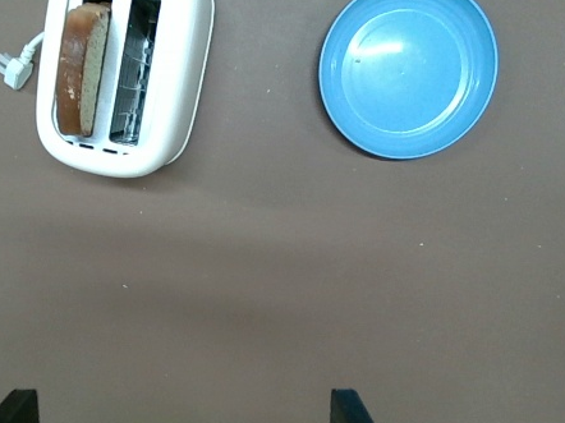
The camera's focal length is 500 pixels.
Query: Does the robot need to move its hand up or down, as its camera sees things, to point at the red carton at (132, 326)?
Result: The camera can't see the red carton from here.
